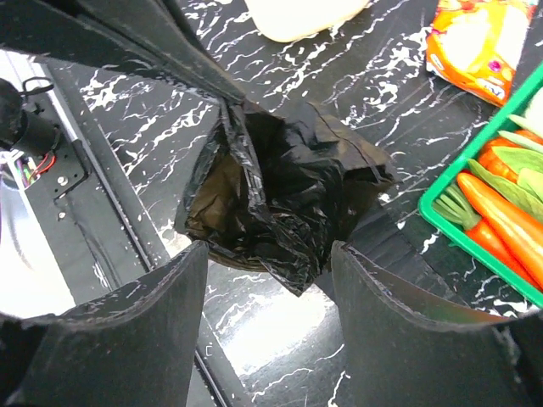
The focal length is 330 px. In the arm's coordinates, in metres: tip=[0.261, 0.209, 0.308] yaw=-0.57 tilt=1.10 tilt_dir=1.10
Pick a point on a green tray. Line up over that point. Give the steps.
Green tray: at (515, 106)
Going straight down, the gripper lands at: (279, 254)
Error right in the image ≈ 0.229 m
Error up in the image ≈ 0.171 m
Image right, in the arm's axes = (cos(yaw), sin(yaw)) = (cos(-0.57), sin(-0.57)) = (0.842, -0.540)
Image up, in the arm's axes = (-sin(yaw), cos(yaw)) = (0.540, 0.842)
Move = error right × image right + error up × image up = 0.229 × (0.842, -0.540) + 0.171 × (0.540, 0.842) = (0.285, 0.020) m
Goal = tip + move = (0.261, 0.209) + (0.285, 0.020) = (0.546, 0.229) m
Distance to move = √(0.285² + 0.020²) = 0.286 m
Already lined up (within 0.02 m)? 0.286 ≥ 0.02, so no
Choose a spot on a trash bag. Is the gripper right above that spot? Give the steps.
Trash bag: at (280, 186)
Going straight down, the gripper lands at: (279, 254)
Error right in the image ≈ 0.001 m
Error up in the image ≈ 0.035 m
Image right, in the arm's axes = (cos(yaw), sin(yaw)) = (cos(-0.57), sin(-0.57)) = (0.842, -0.540)
Image up, in the arm's axes = (-sin(yaw), cos(yaw)) = (0.540, 0.842)
Move = error right × image right + error up × image up = 0.001 × (0.842, -0.540) + 0.035 × (0.540, 0.842) = (0.020, 0.029) m
Goal = tip + move = (0.261, 0.209) + (0.020, 0.029) = (0.281, 0.238) m
Distance to move = √(0.020² + 0.029²) = 0.035 m
Lined up (within 0.02 m)? 0.035 ≥ 0.02, so no
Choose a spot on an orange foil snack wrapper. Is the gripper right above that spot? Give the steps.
Orange foil snack wrapper: at (476, 38)
Going straight down, the gripper lands at: (279, 254)
Error right in the image ≈ 0.207 m
Error up in the image ≈ 0.273 m
Image right, in the arm's axes = (cos(yaw), sin(yaw)) = (cos(-0.57), sin(-0.57)) = (0.842, -0.540)
Image up, in the arm's axes = (-sin(yaw), cos(yaw)) = (0.540, 0.842)
Move = error right × image right + error up × image up = 0.207 × (0.842, -0.540) + 0.273 × (0.540, 0.842) = (0.322, 0.118) m
Goal = tip + move = (0.261, 0.209) + (0.322, 0.118) = (0.583, 0.327) m
Distance to move = √(0.322² + 0.118²) = 0.343 m
Lined up (within 0.02 m)? 0.343 ≥ 0.02, so no
